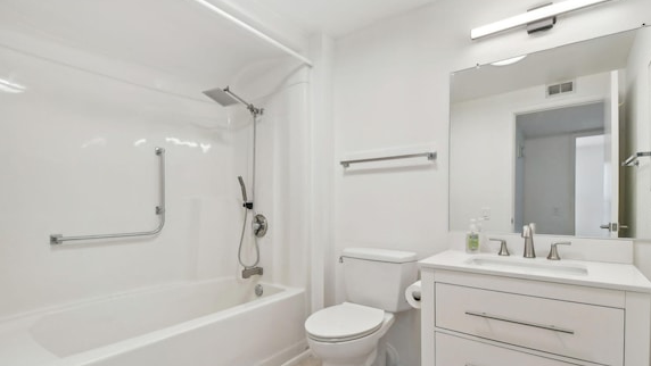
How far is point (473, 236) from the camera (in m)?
1.674
